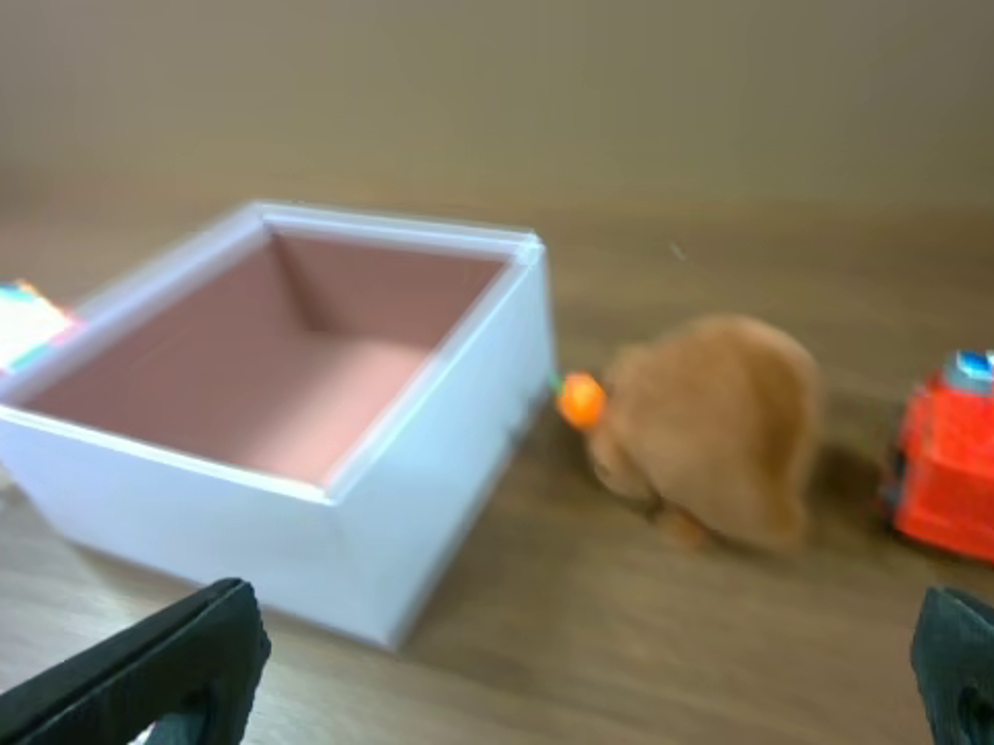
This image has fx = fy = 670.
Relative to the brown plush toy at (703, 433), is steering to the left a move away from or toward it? away from
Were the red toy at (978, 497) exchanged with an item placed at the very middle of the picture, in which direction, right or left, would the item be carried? right
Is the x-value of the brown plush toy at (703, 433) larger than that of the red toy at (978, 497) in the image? no
